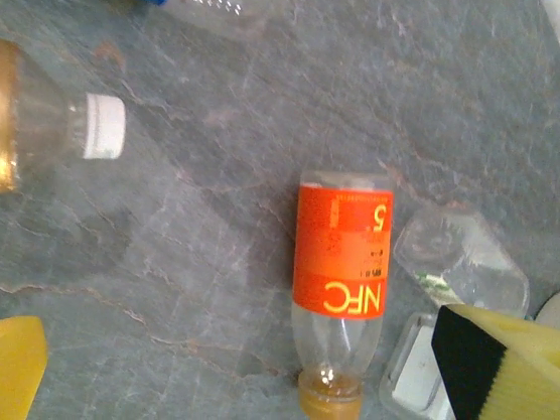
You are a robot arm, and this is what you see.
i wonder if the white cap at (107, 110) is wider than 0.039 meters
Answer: no
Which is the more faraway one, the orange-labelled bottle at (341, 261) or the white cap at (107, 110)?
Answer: the orange-labelled bottle
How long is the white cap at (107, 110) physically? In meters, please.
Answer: 0.029 meters
